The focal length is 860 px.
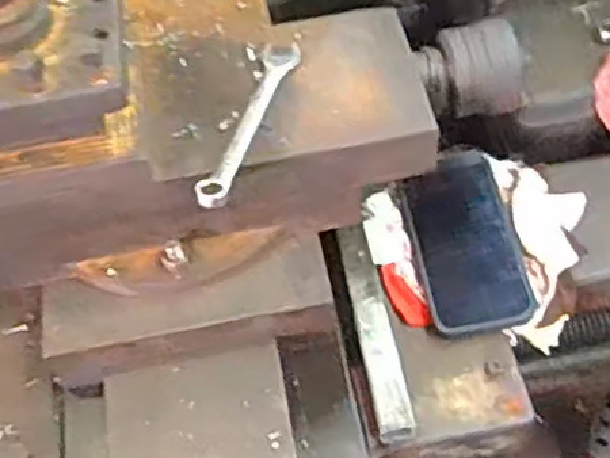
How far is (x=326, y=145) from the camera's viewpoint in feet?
1.914

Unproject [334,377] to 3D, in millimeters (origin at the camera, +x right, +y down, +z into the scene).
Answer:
(21, 109, 629)

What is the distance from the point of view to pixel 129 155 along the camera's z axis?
56.8 cm

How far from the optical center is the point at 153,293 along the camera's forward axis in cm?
62.1

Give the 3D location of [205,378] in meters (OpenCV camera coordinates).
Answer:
(-0.072, 0.108, 0.617)

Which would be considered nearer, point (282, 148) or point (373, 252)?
point (282, 148)

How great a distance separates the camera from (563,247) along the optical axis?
27.12 inches

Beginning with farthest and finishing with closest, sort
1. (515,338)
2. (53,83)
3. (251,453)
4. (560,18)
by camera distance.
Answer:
(560,18), (515,338), (251,453), (53,83)

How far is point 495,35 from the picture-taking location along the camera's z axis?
0.619 meters

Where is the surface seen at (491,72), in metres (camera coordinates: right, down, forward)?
(0.134, -0.113, 0.619)

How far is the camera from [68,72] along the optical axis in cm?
52.4

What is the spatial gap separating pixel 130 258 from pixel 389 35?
256mm

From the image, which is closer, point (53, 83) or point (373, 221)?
point (53, 83)

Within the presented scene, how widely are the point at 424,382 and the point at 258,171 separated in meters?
0.206

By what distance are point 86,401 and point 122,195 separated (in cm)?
16.3

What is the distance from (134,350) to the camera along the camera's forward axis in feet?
2.068

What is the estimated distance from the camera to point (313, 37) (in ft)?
2.146

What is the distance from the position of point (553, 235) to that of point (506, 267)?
57 mm

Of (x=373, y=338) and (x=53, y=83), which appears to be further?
(x=373, y=338)

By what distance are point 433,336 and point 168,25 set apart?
0.384 meters

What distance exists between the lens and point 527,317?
660 millimetres

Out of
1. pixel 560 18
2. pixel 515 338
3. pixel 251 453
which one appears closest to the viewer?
pixel 251 453

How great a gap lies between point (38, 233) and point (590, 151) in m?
0.467
